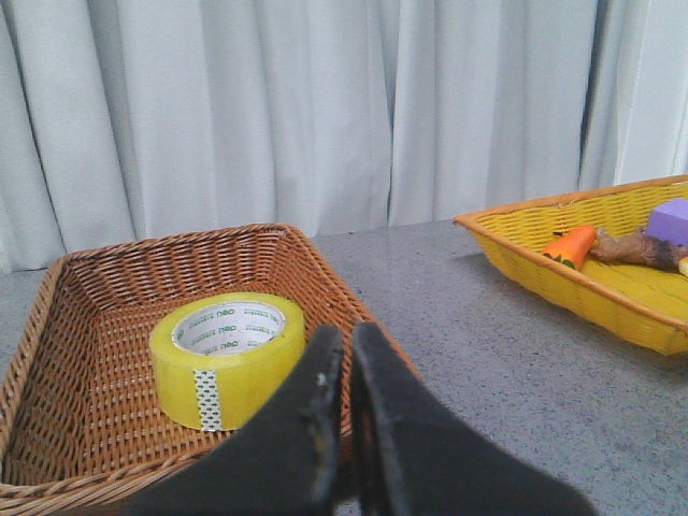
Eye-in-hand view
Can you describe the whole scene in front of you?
A brown basket holding a roll of yellow tape sits on a grey surface, with a yellow basket of assorted items to the right. Pale curtains hang in the background, and a dark, blurry shape shows at the bottom of the view.

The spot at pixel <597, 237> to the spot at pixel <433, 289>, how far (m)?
0.211

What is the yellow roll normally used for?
It is normally used for sticking things together or sealing packages.

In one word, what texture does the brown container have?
Woven

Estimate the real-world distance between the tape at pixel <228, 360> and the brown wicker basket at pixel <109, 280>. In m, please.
0.243

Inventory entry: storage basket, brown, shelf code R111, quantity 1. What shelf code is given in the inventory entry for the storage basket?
Shelf code R111

